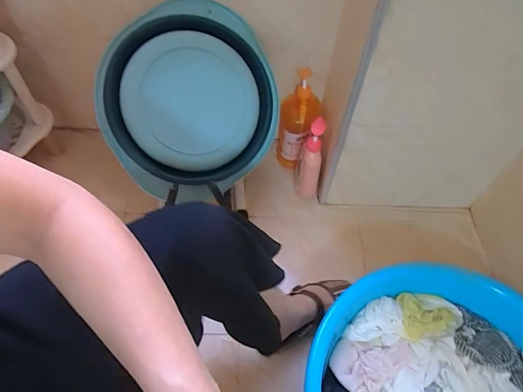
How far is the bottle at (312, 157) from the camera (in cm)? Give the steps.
Endpoints: (317, 116), (303, 197)
Real size ≈ 20.3 cm
Size in pixels = √((317 - 303)² + (197 - 116)²) = 82 px
Focal length ≈ 370 px
Distance = focal length · real size / size in pixels = 370 · 20.3 / 82 = 91.6 cm
